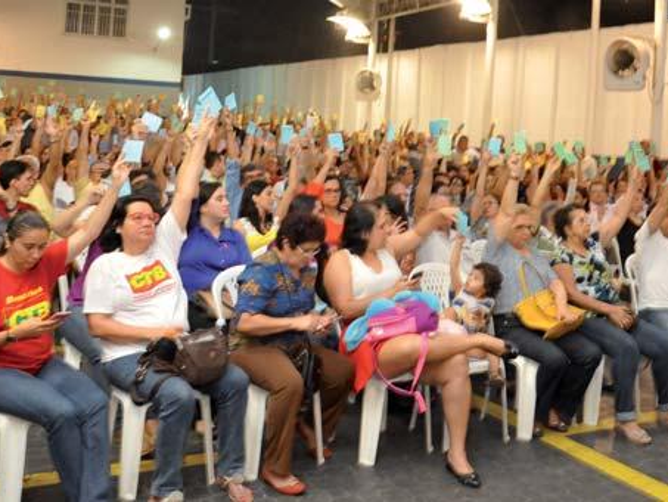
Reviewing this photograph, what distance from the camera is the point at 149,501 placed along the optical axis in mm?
3064

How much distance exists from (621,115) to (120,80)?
1026 cm

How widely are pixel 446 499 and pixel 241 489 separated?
0.82 meters

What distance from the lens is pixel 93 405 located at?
9.44 feet

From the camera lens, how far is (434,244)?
495 centimetres

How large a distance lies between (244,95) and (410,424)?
15860 mm

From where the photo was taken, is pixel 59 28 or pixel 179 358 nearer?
pixel 179 358

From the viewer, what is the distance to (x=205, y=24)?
17.0 m

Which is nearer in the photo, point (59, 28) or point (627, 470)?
point (627, 470)

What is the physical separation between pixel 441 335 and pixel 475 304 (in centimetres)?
49

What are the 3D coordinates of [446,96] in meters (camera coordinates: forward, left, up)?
(14.38, -2.05, 2.81)

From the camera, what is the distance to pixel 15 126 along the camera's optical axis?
687 cm

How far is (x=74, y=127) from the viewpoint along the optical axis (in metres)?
7.28

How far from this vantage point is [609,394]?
4834mm

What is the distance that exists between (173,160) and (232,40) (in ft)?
37.2

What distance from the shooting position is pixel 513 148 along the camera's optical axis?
4956 millimetres

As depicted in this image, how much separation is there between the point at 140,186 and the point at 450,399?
2.01 meters

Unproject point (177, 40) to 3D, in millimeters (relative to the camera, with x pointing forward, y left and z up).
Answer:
(17132, 3285, 4448)

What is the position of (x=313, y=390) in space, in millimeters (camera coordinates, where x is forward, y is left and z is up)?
(3515, 88, -614)

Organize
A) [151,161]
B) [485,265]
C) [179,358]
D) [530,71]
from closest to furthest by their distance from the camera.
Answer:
[179,358] < [485,265] < [151,161] < [530,71]

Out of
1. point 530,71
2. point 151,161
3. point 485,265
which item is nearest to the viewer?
point 485,265

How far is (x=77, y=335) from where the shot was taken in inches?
139

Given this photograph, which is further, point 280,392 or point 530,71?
point 530,71
